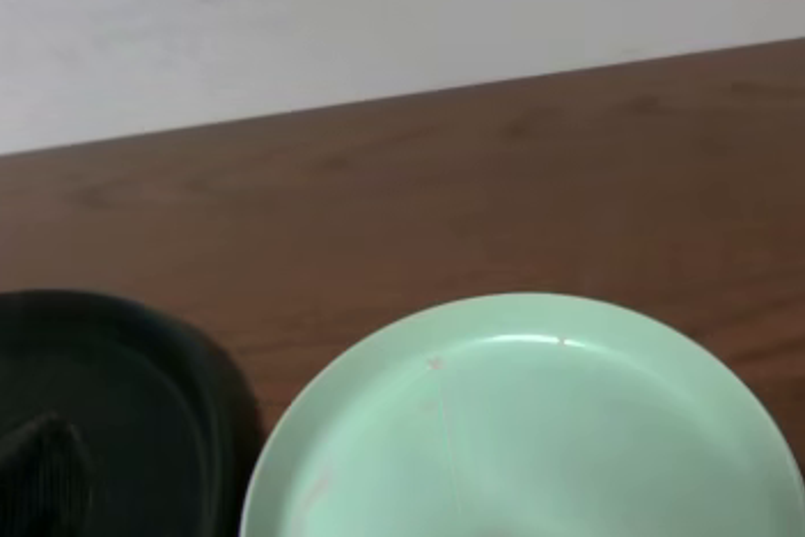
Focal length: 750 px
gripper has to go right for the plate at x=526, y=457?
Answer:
yes
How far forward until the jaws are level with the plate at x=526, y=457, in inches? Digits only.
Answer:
5.8
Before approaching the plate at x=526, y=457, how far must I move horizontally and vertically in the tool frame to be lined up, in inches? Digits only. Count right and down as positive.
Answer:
(1.4, 5.5)
